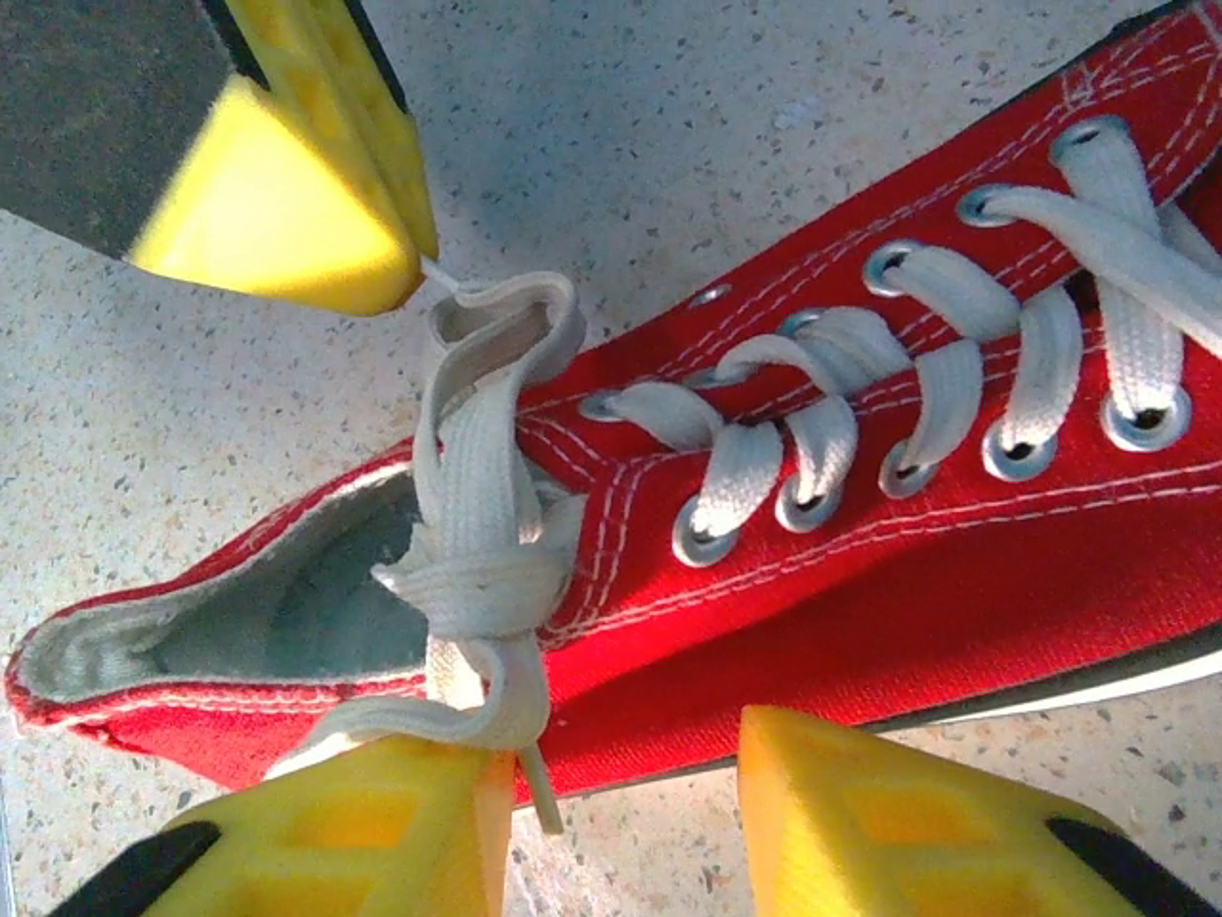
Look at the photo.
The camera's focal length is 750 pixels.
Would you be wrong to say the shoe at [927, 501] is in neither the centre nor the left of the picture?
No.
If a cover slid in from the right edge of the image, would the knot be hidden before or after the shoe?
After.
